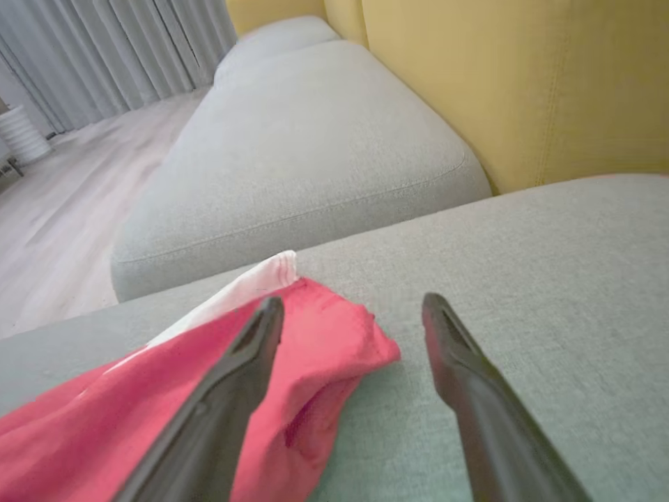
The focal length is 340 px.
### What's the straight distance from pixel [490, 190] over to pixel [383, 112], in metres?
0.226

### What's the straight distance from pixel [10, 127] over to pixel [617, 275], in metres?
3.468

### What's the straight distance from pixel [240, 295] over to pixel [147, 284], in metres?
0.295

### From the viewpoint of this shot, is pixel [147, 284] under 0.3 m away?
no

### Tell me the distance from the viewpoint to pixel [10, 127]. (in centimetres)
247.7

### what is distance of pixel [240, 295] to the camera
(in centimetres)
24.5

